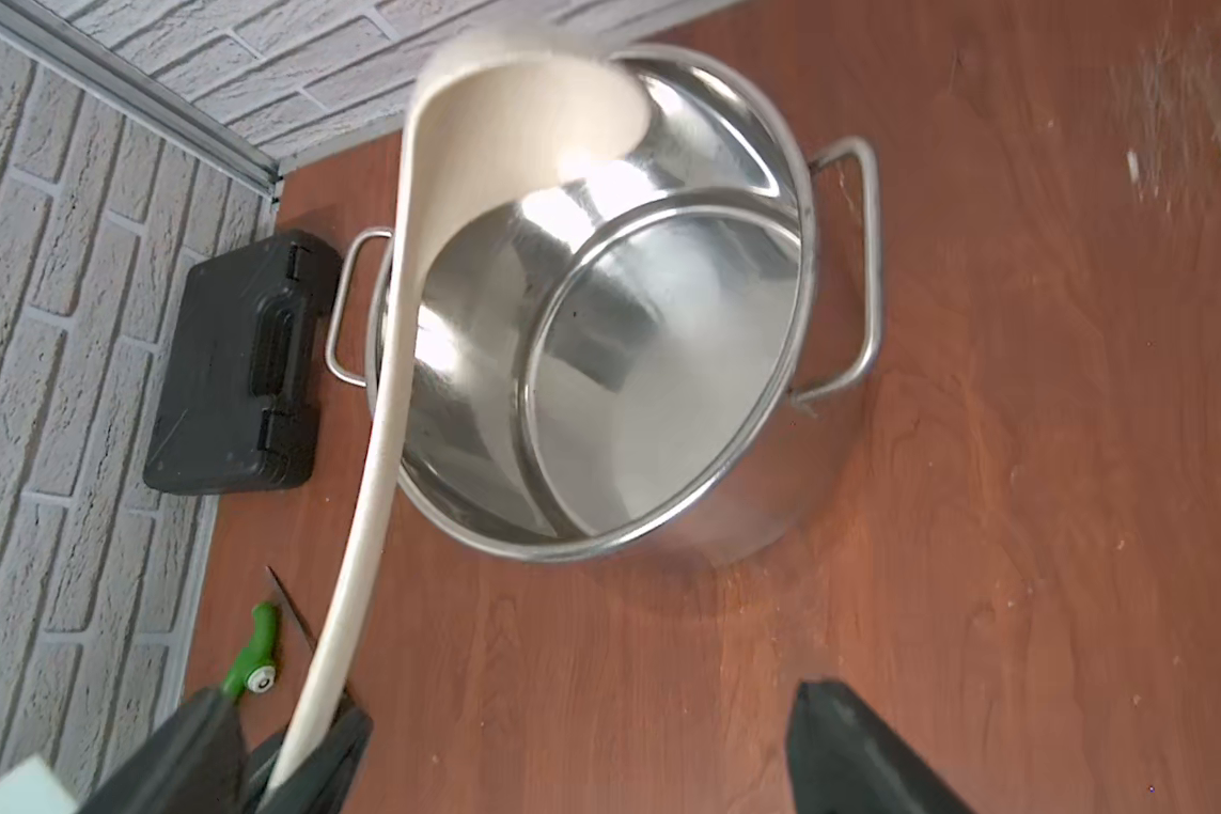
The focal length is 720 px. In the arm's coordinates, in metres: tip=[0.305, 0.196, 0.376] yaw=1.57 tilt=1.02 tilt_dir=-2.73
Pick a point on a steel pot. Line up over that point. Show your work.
Steel pot: pixel (698, 355)
Going straight down, the gripper lands at: (904, 697)
Gap right in the image ≈ -0.090 m
Gap up in the image ≈ 0.195 m
Image right, in the arm's axes = (cos(yaw), sin(yaw)) = (cos(1.57), sin(1.57)) = (0.001, 1.000)
Image up, in the arm's axes = (-sin(yaw), cos(yaw)) = (-1.000, 0.001)
Move = gap right · image right + gap up · image up = -0.090 · (0.001, 1.000) + 0.195 · (-1.000, 0.001) = (-0.195, -0.090) m
Target = tip + move = (0.305, 0.196) + (-0.195, -0.090) = (0.110, 0.106) m
Length of the move = √((-0.195)² + (-0.090)²) = 0.215 m
Lined up before moving (within 0.02 m)? 0.215 ≥ 0.02, so no
